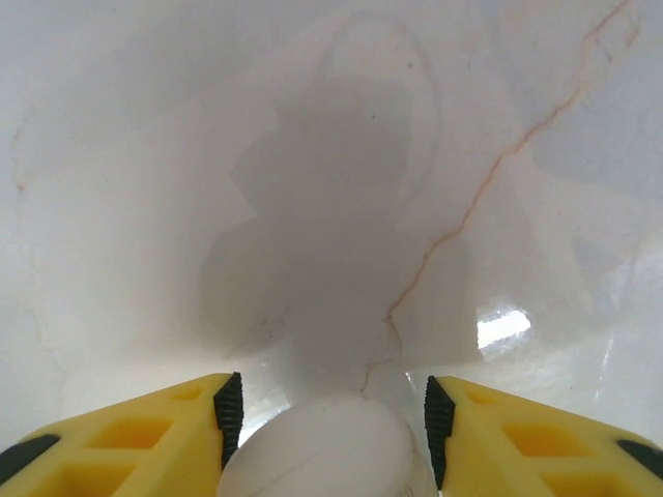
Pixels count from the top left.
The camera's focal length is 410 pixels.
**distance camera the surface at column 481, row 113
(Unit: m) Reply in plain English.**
Relative to the camera, the surface at column 481, row 113 sits at a depth of 0.085 m.

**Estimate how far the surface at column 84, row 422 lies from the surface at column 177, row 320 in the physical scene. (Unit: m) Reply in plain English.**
Measured in 3D, the distance from the surface at column 177, row 320 to the surface at column 84, row 422 is 0.034 m.

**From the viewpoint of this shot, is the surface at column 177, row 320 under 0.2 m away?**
yes

